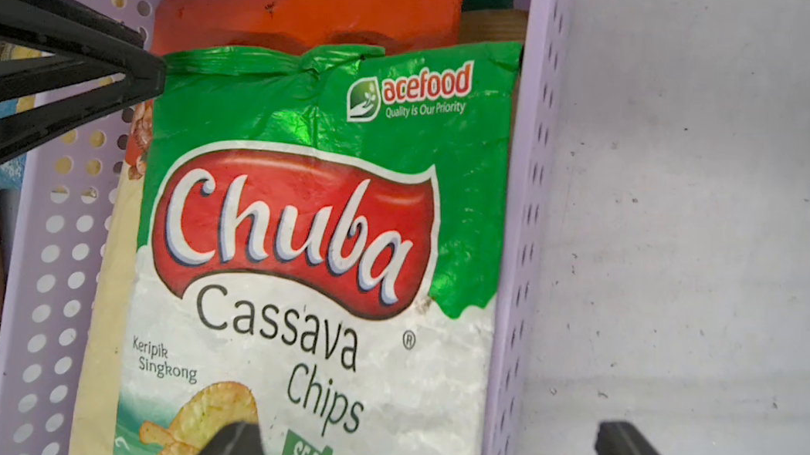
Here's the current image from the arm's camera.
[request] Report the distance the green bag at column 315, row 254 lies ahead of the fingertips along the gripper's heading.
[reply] Estimated 0.103 metres.
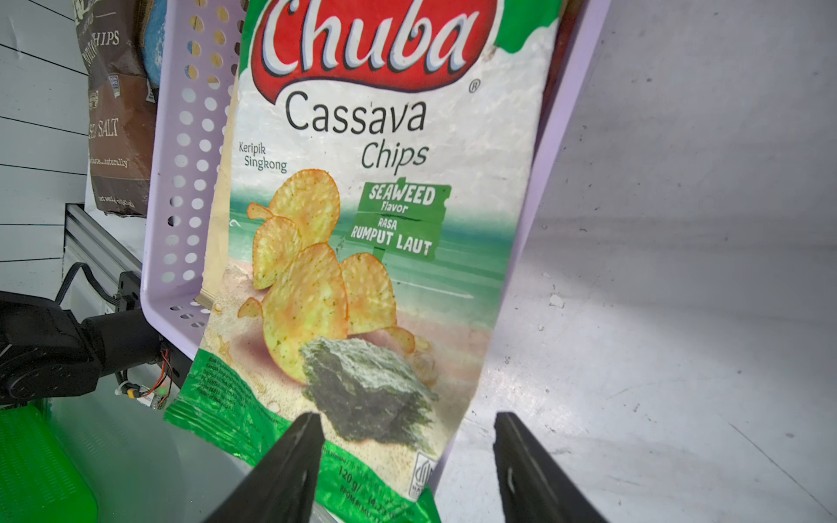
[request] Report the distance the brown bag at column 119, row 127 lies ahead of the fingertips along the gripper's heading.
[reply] Estimated 0.284 metres.
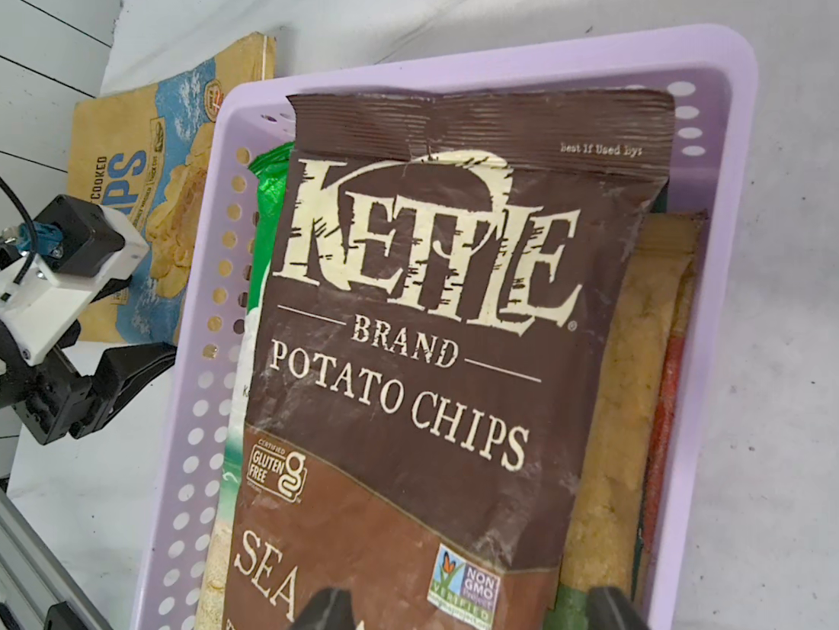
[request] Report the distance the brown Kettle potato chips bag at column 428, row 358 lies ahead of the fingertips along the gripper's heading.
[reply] Estimated 0.103 metres.
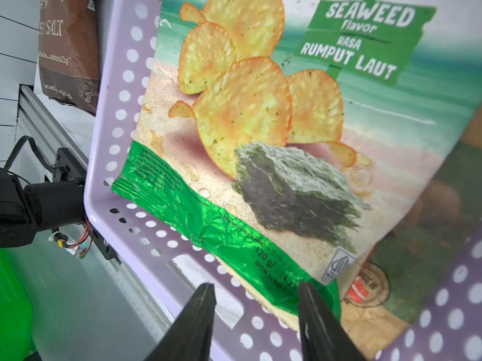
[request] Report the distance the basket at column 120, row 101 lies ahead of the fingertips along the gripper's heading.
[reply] Estimated 0.122 metres.
